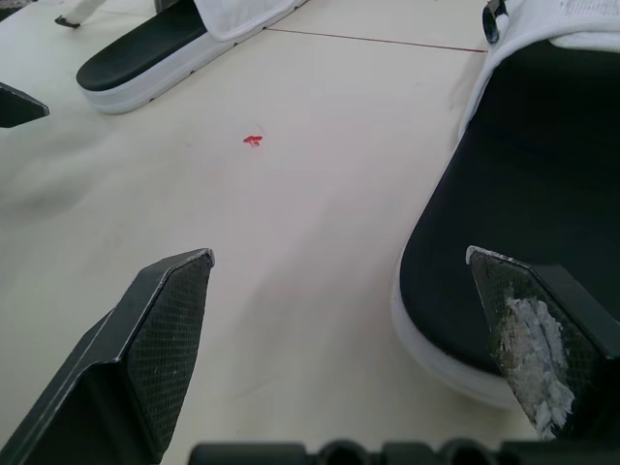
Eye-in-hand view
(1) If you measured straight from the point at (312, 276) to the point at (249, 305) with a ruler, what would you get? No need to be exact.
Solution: 3 cm
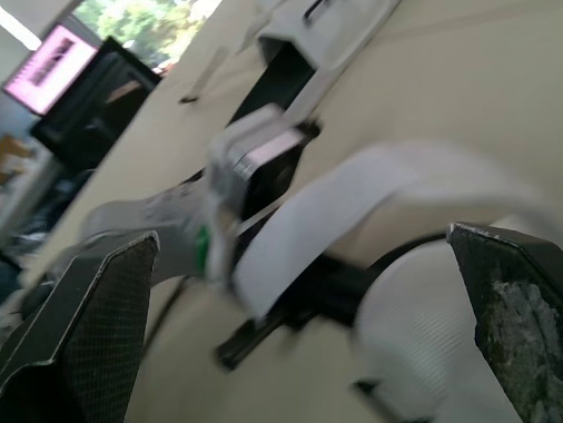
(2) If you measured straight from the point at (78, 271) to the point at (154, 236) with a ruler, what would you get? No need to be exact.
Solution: 3 cm
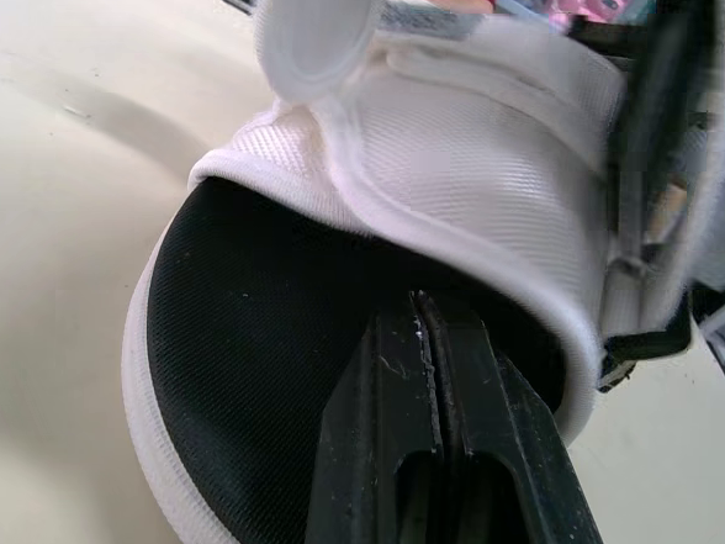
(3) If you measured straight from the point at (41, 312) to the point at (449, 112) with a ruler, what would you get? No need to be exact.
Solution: 9 cm
